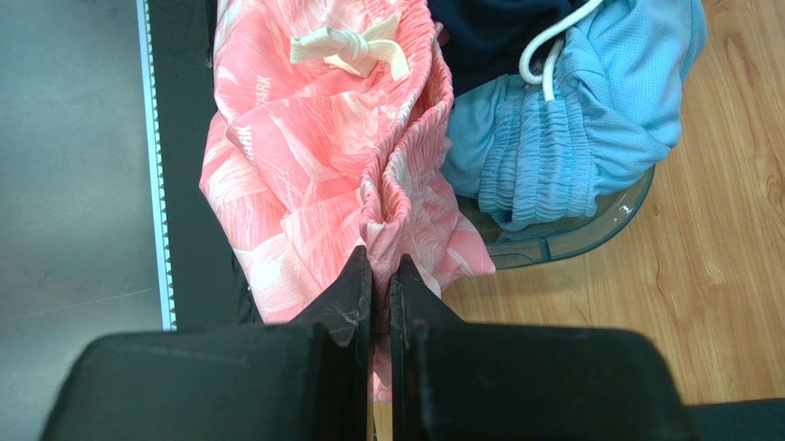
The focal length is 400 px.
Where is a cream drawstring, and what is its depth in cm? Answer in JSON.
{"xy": [524, 63], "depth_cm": 26.2}
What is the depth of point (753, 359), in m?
0.31
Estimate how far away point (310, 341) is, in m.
0.04
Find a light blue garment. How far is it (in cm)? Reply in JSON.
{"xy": [543, 155], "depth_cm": 25.9}
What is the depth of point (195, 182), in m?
0.35
